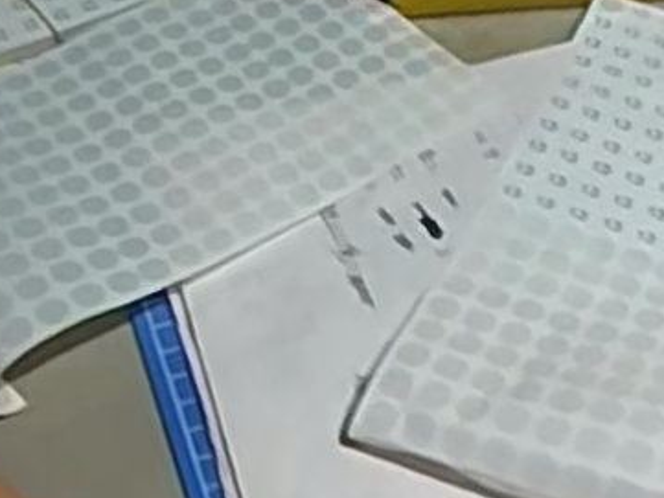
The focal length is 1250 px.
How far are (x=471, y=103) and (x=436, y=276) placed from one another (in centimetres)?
8.0

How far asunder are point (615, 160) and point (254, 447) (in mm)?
163

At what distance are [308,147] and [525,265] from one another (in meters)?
0.088

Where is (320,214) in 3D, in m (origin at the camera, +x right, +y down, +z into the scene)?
(-0.004, -0.012, 0.417)

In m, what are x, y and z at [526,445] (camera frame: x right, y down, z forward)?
(0.054, 0.055, 0.347)

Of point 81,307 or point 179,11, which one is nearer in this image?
point 81,307

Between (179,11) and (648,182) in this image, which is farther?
(179,11)

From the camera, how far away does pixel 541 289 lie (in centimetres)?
39.5

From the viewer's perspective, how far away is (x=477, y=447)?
35.0cm

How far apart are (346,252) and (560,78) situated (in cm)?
11.2

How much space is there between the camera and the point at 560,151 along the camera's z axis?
43.6 cm

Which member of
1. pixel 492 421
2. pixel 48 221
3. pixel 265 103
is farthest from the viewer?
pixel 265 103

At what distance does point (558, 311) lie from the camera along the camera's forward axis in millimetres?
389

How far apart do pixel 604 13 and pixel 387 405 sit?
0.650ft

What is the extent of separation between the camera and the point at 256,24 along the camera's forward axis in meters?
0.473

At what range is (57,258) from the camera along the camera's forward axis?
1.285 ft

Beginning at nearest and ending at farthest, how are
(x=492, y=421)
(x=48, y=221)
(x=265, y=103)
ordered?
(x=492, y=421) < (x=48, y=221) < (x=265, y=103)

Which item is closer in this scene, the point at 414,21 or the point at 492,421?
the point at 492,421

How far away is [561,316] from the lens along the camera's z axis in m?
0.387

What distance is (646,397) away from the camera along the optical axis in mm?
355

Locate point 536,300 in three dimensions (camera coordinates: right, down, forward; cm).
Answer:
(6.5, 1.6, 39.2)

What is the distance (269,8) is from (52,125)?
3.80 inches

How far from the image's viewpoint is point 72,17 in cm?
47.6
